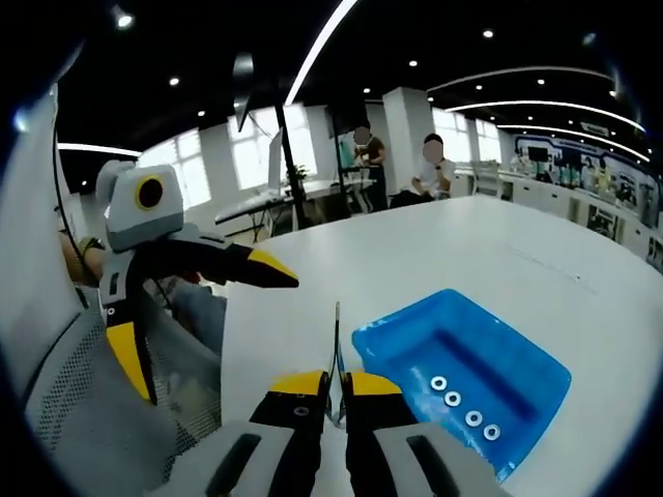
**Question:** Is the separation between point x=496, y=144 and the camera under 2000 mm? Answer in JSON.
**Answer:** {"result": false}

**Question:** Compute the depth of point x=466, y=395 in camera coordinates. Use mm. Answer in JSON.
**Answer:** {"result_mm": 143}

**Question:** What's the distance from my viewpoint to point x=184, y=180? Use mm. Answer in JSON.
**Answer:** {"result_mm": 3318}

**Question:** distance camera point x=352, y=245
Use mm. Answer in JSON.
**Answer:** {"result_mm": 515}

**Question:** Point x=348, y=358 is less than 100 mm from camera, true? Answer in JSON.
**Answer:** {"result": false}

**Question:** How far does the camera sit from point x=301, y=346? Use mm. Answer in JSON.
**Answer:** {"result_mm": 245}

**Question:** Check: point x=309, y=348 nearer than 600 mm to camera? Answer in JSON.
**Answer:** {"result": true}

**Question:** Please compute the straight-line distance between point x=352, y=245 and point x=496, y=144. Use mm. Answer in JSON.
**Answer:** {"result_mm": 6891}

